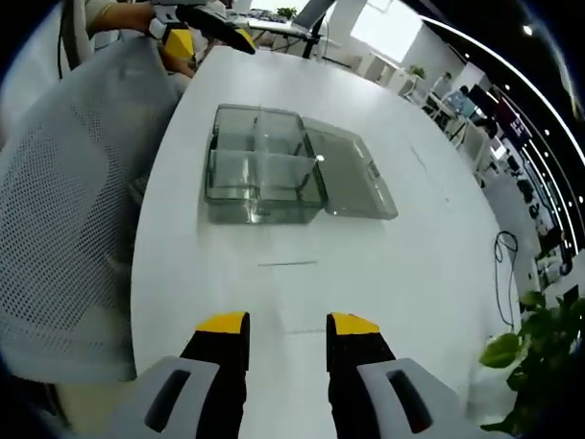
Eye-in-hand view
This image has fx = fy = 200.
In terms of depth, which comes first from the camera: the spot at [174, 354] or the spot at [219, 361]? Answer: the spot at [219, 361]
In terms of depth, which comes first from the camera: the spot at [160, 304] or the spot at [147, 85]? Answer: the spot at [160, 304]
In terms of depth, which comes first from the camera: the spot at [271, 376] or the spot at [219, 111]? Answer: the spot at [271, 376]
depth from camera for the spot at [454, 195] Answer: roughly 44.2 centimetres
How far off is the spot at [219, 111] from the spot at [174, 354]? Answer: roughly 27.4 centimetres
